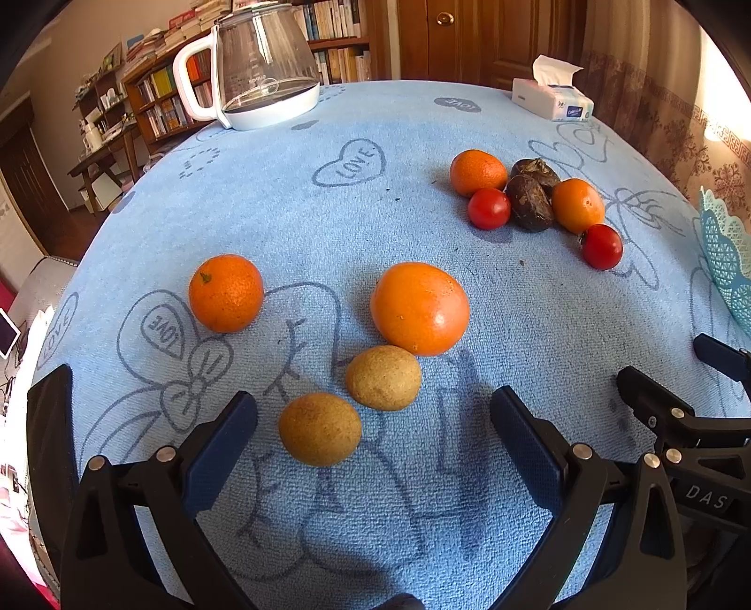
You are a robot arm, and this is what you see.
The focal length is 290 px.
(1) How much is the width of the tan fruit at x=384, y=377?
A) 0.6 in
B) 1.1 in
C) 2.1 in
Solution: B) 1.1 in
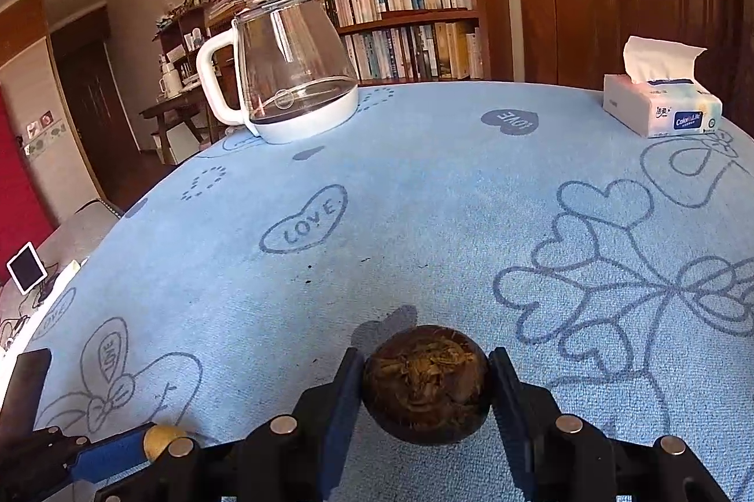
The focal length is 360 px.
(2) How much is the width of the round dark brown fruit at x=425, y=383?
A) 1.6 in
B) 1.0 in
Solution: A) 1.6 in
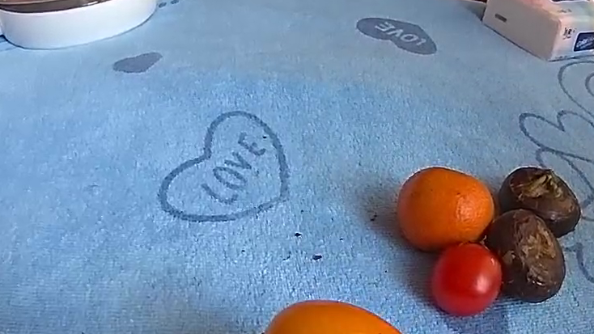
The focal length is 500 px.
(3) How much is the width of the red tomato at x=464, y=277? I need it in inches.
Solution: 1.1 in
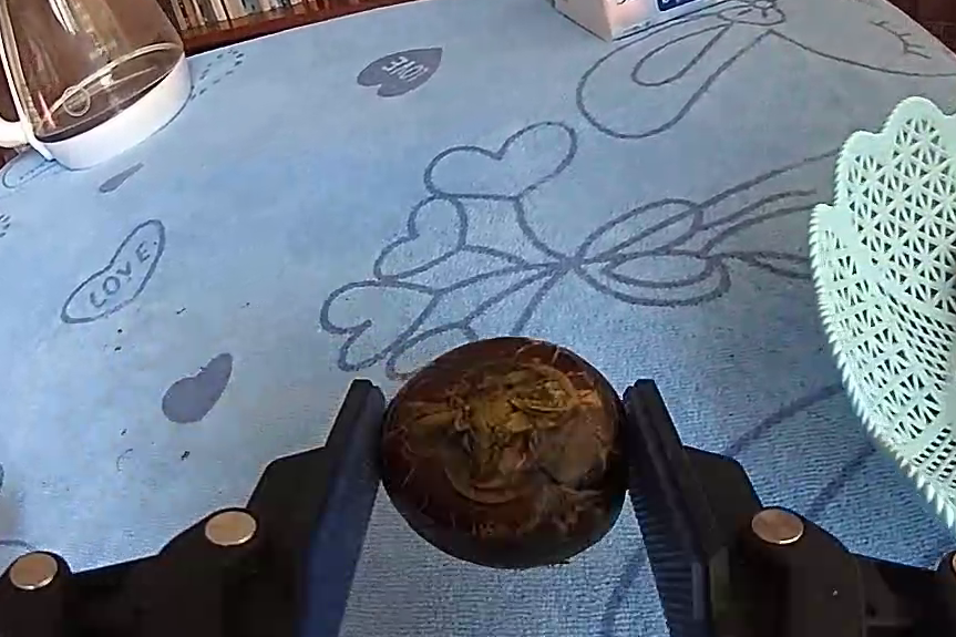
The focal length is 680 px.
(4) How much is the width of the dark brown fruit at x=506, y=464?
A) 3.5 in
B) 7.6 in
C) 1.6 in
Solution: C) 1.6 in
